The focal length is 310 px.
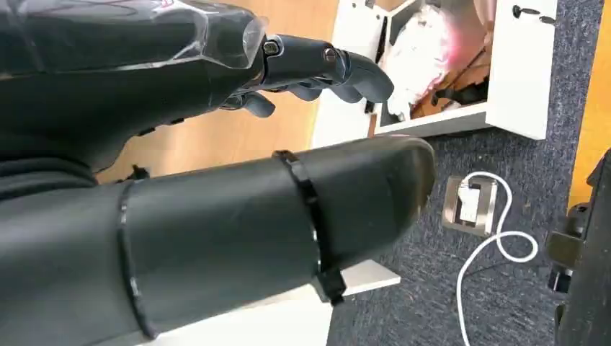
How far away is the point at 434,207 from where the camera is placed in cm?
47.2
